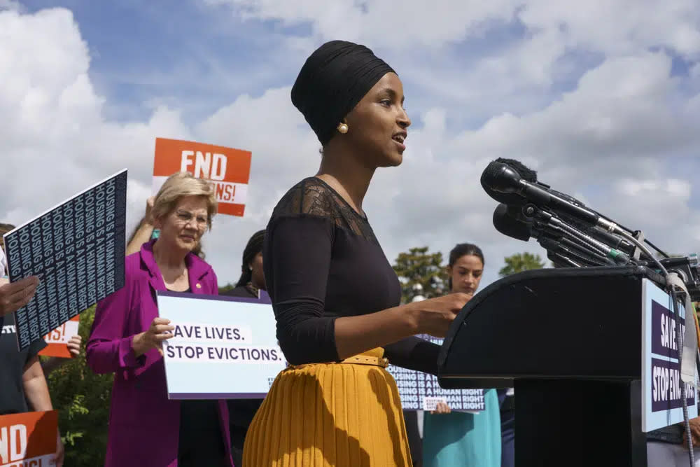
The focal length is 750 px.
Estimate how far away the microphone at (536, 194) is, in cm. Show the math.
Edge pixels: (481, 184), (621, 227)
Real size across the view ≈ 36.8 cm
Size in pixels = √((621 − 481)² + (227 − 184)²) = 146 px
Distance = focal length × real size / size in pixels = 750 × 36.8 / 146 = 189.0 cm
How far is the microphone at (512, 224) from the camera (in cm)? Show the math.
Edge pixels: (492, 216), (530, 228)
Real size across the view ≈ 11.7 cm
Size in pixels = √((530 − 492)² + (228 − 216)²) = 40 px
Distance = focal length × real size / size in pixels = 750 × 11.7 / 40 = 219.4 cm
